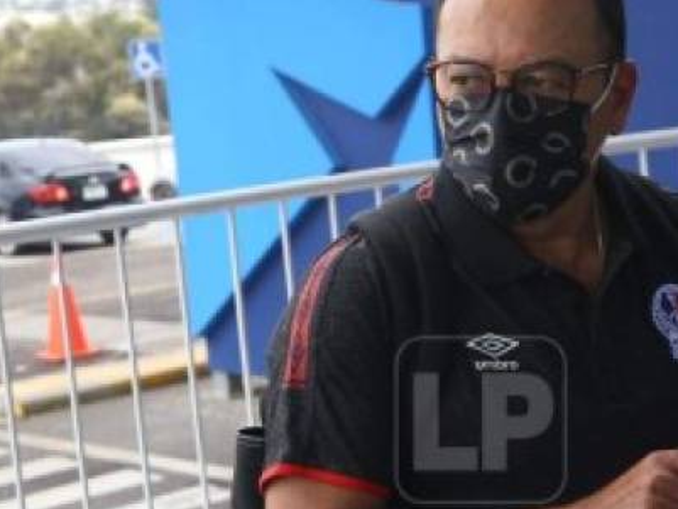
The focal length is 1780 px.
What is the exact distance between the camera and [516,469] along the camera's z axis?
1882mm

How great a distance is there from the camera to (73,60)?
64.2 m

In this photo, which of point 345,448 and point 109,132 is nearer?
point 345,448

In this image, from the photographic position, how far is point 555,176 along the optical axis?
193 cm

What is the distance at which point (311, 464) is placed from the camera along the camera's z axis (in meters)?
1.86

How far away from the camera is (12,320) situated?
52.6 feet

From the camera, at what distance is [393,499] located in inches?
75.0

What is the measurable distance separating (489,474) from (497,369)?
0.11 m

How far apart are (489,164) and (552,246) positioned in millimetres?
140

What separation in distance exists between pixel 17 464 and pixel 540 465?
276cm

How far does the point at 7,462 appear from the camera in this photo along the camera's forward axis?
9.72m

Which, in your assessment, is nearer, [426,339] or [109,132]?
[426,339]

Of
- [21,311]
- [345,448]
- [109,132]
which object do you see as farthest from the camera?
[109,132]

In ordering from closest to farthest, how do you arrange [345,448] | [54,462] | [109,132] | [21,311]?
[345,448] → [54,462] → [21,311] → [109,132]

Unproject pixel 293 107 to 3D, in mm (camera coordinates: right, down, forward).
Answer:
(-246, -802, 9790)

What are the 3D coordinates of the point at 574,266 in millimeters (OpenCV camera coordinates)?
(267, 13, 2008)

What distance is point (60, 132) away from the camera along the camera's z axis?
63554 millimetres

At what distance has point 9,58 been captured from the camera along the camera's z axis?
211 feet

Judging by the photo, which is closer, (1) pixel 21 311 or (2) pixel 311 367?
(2) pixel 311 367

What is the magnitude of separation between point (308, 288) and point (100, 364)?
1083cm

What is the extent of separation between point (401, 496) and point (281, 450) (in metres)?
0.14

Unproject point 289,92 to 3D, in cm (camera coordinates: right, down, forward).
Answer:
(-26, -89, 982)

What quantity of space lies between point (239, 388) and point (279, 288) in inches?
37.4
